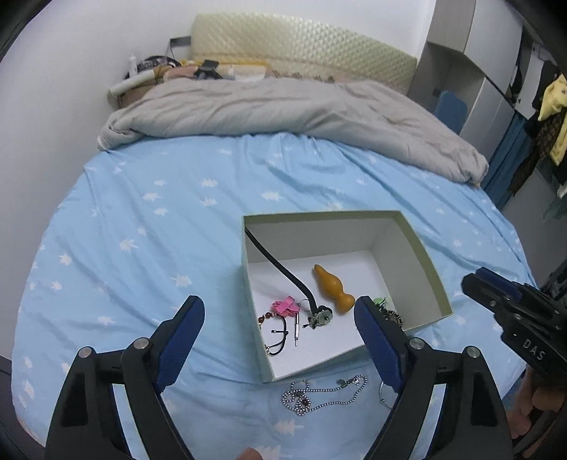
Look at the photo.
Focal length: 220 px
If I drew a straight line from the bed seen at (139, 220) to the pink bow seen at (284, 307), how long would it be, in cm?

The distance from the bed seen at (139, 220) to the pink bow seen at (284, 307) is 29.9 cm.

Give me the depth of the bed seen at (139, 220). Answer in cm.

Measured from the camera, the bed seen at (139, 220) is 34.5 cm away.

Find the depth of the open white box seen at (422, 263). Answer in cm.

The camera is separated from the open white box seen at (422, 263) by 27.0 cm.

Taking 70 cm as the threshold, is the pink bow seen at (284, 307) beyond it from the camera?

No

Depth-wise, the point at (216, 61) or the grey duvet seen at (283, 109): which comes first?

Of the grey duvet seen at (283, 109) and the point at (216, 61), the one nearer the lens is the grey duvet seen at (283, 109).

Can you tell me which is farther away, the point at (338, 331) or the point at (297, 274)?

Comparing how far the point at (338, 331) and the point at (297, 274) are from the camera, the farther is the point at (297, 274).

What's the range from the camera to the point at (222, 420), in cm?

Seen from the camera, the point at (222, 420) lies at a depth of 18.0 cm.

